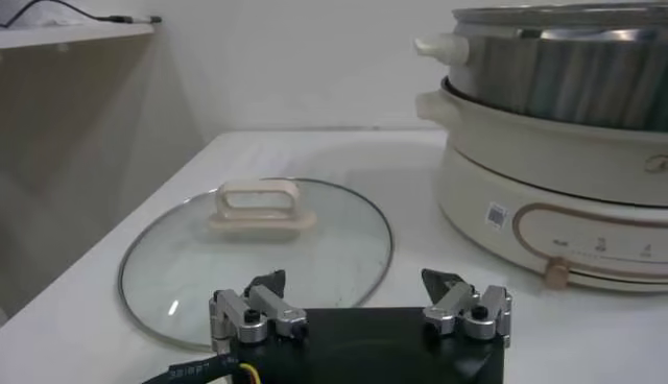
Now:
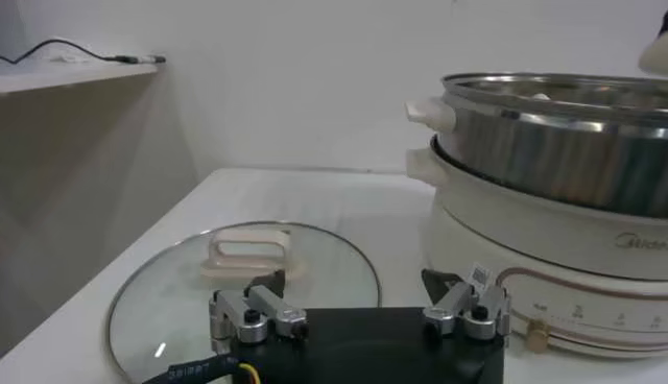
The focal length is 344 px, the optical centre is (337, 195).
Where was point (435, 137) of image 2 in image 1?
[446, 78]
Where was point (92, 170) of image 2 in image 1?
[97, 140]
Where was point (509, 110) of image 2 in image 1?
[530, 28]
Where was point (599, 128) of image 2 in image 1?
[632, 36]
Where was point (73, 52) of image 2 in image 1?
[66, 14]
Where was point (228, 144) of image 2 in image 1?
[231, 106]
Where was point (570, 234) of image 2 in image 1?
[595, 161]
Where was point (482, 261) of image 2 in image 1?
[499, 200]
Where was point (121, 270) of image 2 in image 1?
[131, 229]
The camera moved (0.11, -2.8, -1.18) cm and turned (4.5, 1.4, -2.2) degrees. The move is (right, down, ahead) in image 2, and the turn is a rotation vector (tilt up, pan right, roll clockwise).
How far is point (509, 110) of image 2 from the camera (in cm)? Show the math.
Match in image 1: (530, 28)
Lens distortion: small
Corrected for the turn = (530, 28) rotated by (-4.5, -1.4, 2.2) degrees = (518, 69)
Shift in y = 69 - 110 = -41 px
Pixels from centre = 69 - 195 = -126 px
Depth = (focal length * move down - pixels from centre * move ahead) / shift = (344 * (-2.8) - (-126) * (-1.18)) / (-41) = (-963.2 - 148.68) / (-41) = -1111.88 / (-41) = 27.1 cm
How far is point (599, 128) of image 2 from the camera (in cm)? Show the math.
Match in image 1: (632, 36)
Lens distortion: small
Corrected for the turn = (632, 36) rotated by (-4.5, -1.4, 2.2) degrees = (614, 81)
Shift in y = 81 - 128 = -47 px
Pixels from centre = 81 - 195 = -114 px
Depth = (focal length * move down - pixels from centre * move ahead) / shift = (344 * (-2.8) - (-114) * (-1.18)) / (-47) = (-963.2 - 134.52) / (-47) = -1097.72 / (-47) = 23.4 cm
